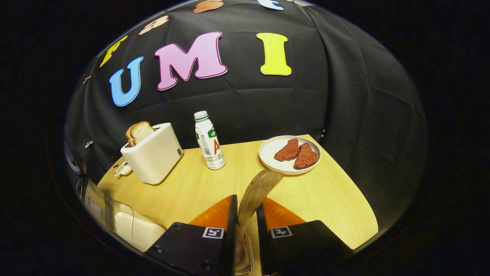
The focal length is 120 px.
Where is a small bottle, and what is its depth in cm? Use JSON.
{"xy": [206, 142], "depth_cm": 34.5}
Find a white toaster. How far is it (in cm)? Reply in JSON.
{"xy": [151, 155], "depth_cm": 31.0}
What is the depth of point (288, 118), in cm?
63.8
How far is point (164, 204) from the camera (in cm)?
25.2
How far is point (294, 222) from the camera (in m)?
0.077
